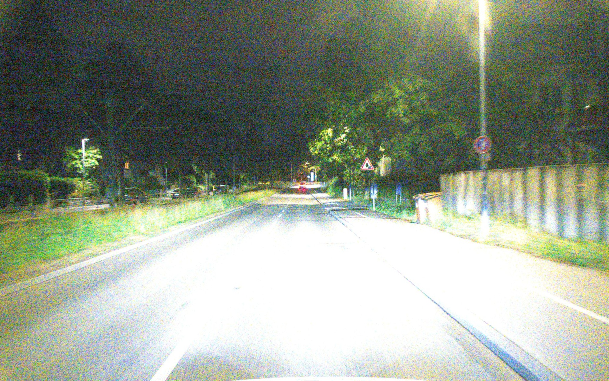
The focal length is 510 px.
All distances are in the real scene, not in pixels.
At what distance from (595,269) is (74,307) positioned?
7.97 meters

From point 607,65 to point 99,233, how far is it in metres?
25.2

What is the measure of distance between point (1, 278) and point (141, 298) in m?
2.53

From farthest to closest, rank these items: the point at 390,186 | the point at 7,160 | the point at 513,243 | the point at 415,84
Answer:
the point at 7,160 > the point at 390,186 > the point at 415,84 > the point at 513,243

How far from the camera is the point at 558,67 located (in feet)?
84.9

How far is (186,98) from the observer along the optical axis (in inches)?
2561

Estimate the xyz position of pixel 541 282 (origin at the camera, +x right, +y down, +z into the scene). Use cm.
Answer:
(337, 132, 743)

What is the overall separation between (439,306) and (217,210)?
24.8 meters

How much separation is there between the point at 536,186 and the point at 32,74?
21.5 meters

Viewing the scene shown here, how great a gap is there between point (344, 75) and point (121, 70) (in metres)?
23.9

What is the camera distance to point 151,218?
1708 centimetres

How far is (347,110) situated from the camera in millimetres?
25190

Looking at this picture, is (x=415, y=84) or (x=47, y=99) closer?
(x=415, y=84)

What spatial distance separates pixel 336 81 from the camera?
94.3 feet

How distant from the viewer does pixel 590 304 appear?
6042 mm

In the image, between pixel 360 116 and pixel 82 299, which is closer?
pixel 82 299

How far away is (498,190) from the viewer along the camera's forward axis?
15.0m

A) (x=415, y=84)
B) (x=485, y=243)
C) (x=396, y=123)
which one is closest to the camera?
(x=485, y=243)

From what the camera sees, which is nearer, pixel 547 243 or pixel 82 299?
pixel 82 299

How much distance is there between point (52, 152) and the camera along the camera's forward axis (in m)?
52.6

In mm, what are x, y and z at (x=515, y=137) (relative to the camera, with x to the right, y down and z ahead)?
(9187, -2123, 22874)

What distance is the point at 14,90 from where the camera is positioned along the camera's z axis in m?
26.7

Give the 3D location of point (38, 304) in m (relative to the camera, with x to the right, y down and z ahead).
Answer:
(-3.58, 1.46, 6.75)
